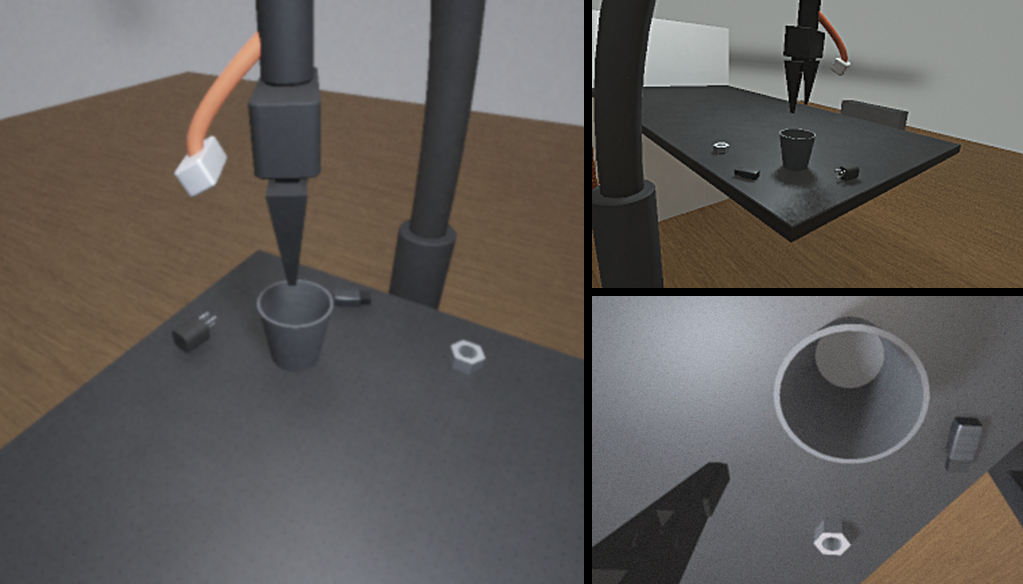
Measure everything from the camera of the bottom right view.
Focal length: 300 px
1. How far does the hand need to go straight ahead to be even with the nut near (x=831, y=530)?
4.9 in
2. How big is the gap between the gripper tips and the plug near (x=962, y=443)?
6.4 in
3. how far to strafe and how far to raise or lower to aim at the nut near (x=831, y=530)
Left by 0.6 in, down by 6.8 in
